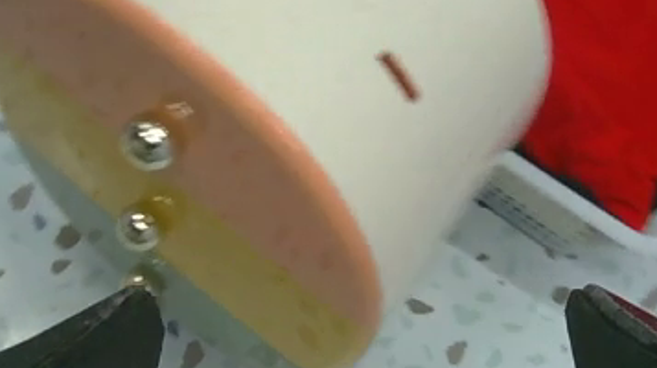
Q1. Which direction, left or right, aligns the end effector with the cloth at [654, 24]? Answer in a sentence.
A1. Compared with the jaws, the cloth at [654, 24] is off to the right.

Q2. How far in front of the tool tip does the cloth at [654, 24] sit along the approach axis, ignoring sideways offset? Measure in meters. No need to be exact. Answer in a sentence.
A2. The gripper's remaining advance to be level with the cloth at [654, 24] is 0.35 m.

